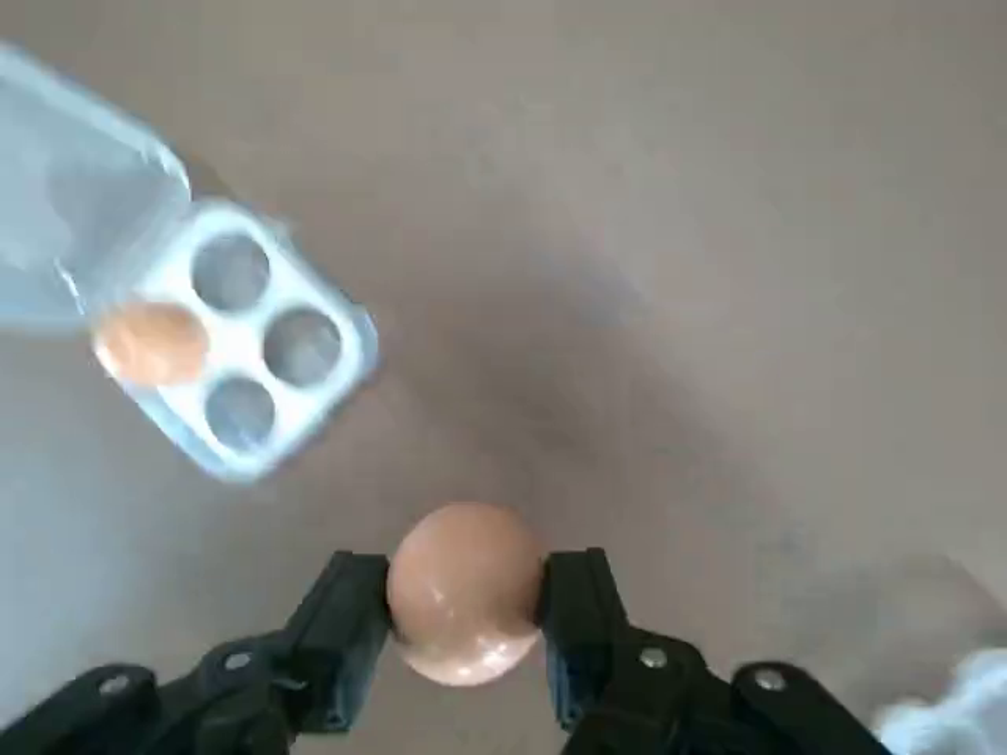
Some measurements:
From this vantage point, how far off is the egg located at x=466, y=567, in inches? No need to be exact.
5 inches
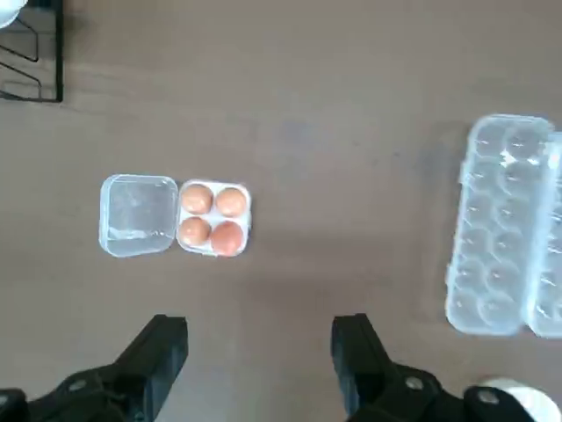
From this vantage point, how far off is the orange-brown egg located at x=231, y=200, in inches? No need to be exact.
18 inches
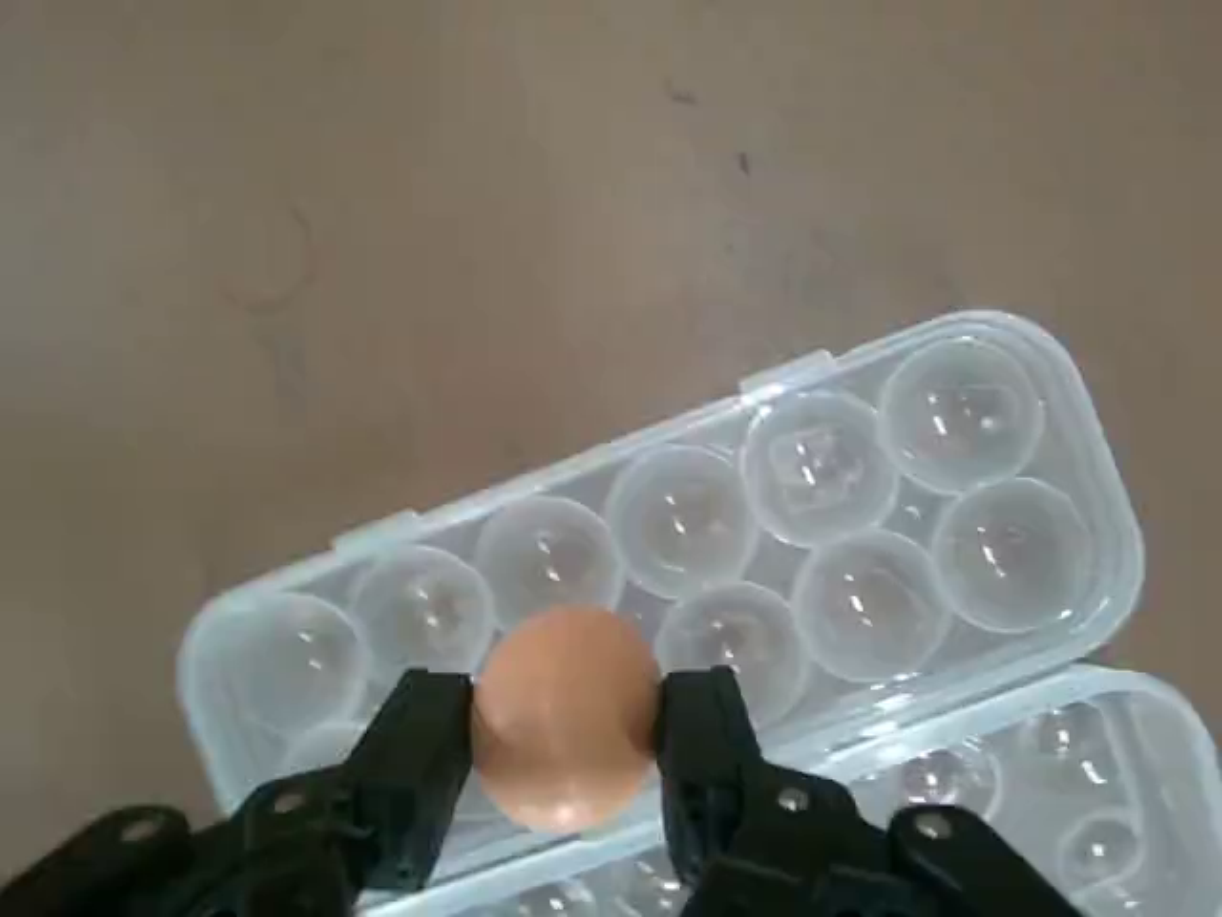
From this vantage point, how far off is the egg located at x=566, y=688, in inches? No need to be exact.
5 inches
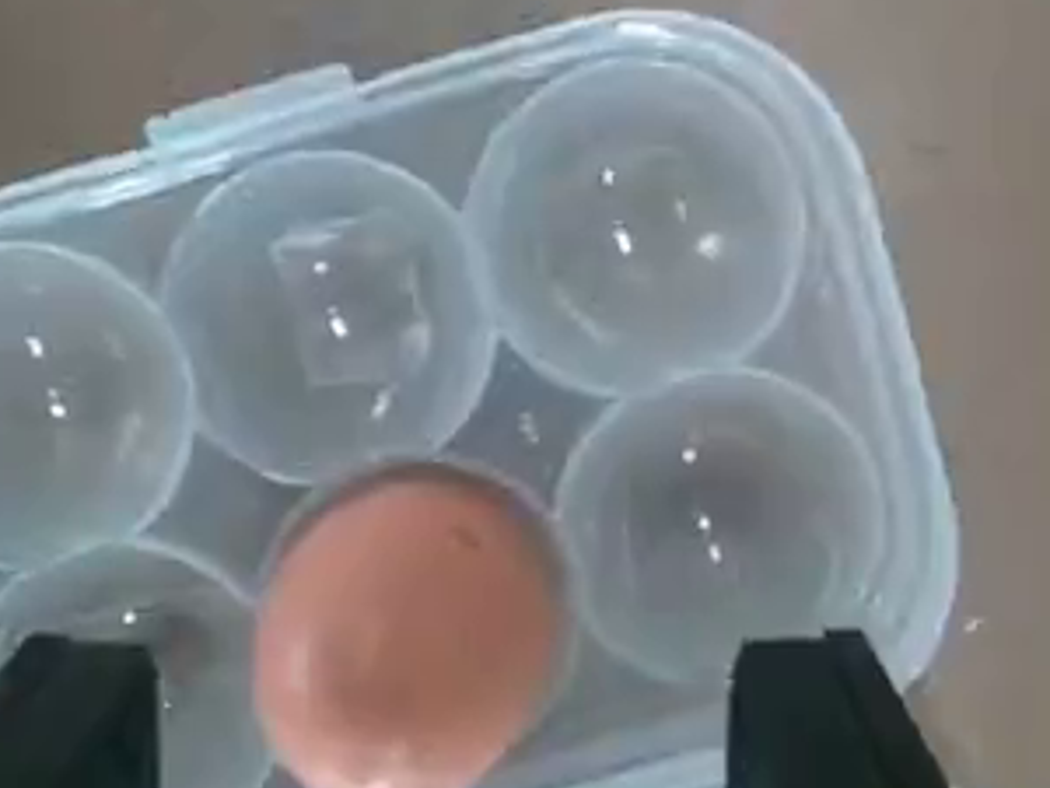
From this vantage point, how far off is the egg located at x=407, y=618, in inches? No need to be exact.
7 inches
